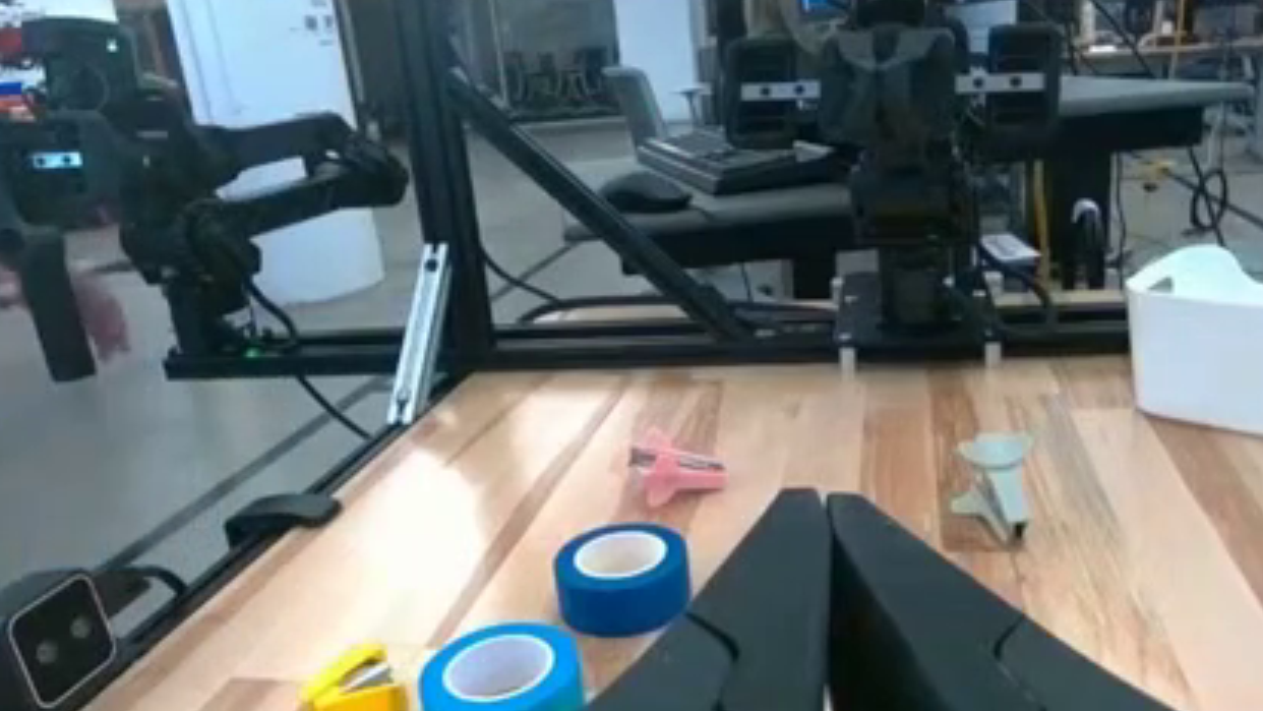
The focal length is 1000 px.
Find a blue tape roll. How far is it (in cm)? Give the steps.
Position in the image: (623, 566)
Opposite edges: (556, 587), (687, 573)
Apparent span = √((687 − 556)² + (587 − 573)²) = 132 px
Physical span ≈ 5.8 cm
Depth = focal length × physical span / apparent span = 1000 × 5.8 / 132 = 43.9 cm
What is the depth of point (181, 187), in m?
0.83
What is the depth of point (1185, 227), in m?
4.27
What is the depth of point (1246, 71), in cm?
455.5
